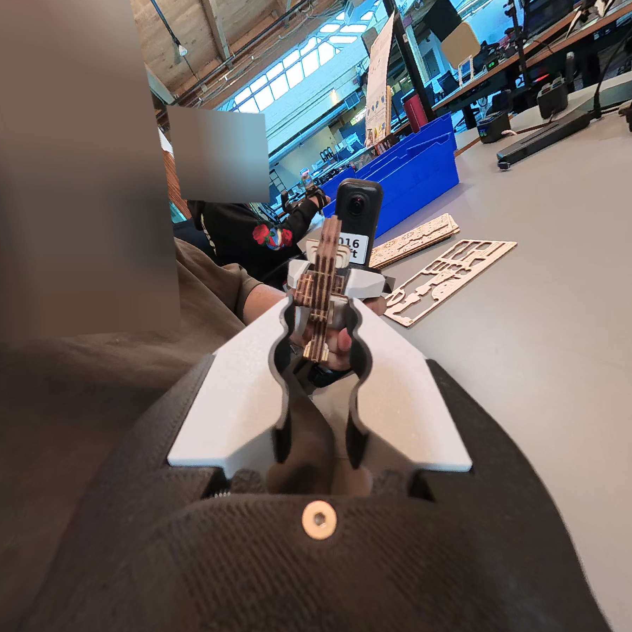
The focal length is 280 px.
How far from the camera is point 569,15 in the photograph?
1.69m

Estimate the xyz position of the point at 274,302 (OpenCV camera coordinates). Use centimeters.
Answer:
(-5.7, -2.0, 39.6)

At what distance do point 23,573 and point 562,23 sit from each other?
296.4cm

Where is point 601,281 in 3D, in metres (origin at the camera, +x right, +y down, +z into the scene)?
(0.233, -0.028, 0.226)

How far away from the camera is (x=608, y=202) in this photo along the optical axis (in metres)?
0.30

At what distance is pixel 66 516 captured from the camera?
0.14m

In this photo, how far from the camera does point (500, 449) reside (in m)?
0.06

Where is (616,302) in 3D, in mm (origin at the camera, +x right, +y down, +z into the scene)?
(222, -10, 205)

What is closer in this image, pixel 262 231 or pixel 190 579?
pixel 190 579

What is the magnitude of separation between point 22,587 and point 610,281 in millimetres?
400

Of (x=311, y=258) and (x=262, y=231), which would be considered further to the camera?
(x=262, y=231)

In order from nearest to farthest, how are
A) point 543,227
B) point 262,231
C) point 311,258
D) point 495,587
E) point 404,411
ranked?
point 495,587
point 404,411
point 311,258
point 543,227
point 262,231

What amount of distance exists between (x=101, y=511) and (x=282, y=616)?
0.04 metres

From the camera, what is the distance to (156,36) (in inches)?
155.73

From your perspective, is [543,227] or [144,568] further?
[543,227]

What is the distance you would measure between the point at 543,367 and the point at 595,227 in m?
0.19

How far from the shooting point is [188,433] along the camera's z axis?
0.07m

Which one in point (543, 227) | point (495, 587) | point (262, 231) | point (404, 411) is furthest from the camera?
point (262, 231)

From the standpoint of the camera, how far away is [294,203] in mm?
1277

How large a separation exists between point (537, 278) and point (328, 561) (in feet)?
1.05

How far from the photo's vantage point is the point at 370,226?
11.27 inches

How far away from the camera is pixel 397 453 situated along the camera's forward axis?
0.06 m

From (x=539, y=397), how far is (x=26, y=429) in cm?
30.1
